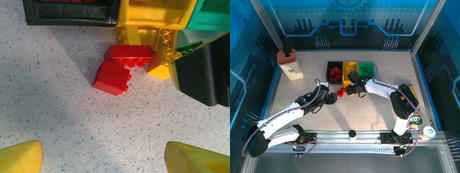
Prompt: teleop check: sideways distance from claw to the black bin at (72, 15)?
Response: 0.042 meters left

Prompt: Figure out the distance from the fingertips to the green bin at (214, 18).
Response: approximately 0.304 meters

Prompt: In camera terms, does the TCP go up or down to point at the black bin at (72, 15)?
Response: up

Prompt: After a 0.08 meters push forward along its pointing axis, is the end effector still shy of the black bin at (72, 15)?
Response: yes

